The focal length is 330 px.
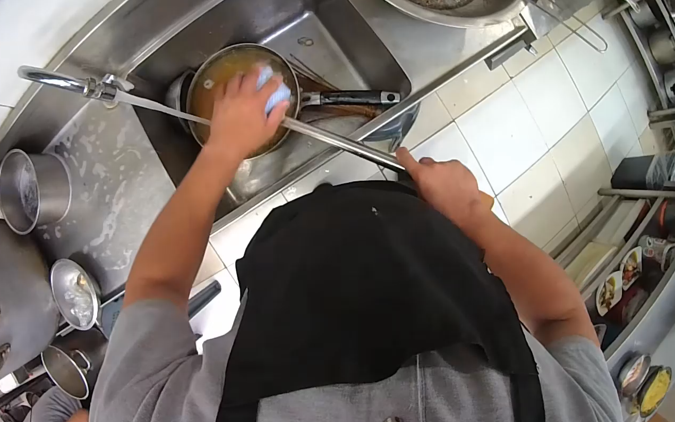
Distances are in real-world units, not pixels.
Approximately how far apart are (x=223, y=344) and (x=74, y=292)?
59.0 cm

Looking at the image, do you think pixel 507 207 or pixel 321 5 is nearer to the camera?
pixel 321 5

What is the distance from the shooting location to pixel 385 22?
0.509 metres

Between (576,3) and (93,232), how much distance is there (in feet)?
4.410

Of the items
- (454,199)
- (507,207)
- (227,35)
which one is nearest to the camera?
(454,199)

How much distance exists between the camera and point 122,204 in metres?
0.539

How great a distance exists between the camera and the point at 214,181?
0.423 metres

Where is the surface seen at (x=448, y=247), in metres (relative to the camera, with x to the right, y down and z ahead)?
(0.109, 0.037, 0.307)

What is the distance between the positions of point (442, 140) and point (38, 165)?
1426mm

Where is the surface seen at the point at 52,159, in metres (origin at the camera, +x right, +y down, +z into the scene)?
(-0.641, -0.093, 0.523)

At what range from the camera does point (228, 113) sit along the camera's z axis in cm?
45.0

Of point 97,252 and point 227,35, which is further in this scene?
point 227,35

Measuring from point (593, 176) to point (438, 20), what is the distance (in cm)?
168.6

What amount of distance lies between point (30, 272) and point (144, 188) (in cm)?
36.0

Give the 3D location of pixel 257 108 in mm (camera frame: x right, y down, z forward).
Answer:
(-120, -154, 466)

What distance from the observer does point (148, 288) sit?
12.84 inches

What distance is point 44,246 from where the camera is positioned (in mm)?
530

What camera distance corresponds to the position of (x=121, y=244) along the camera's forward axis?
1.797ft

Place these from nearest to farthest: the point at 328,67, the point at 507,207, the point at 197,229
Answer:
the point at 197,229 → the point at 328,67 → the point at 507,207

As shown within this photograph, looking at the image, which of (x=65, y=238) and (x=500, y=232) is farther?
(x=65, y=238)

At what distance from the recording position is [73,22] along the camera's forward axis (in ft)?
1.090

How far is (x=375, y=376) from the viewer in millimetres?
195

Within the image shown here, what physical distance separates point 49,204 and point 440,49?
832 mm
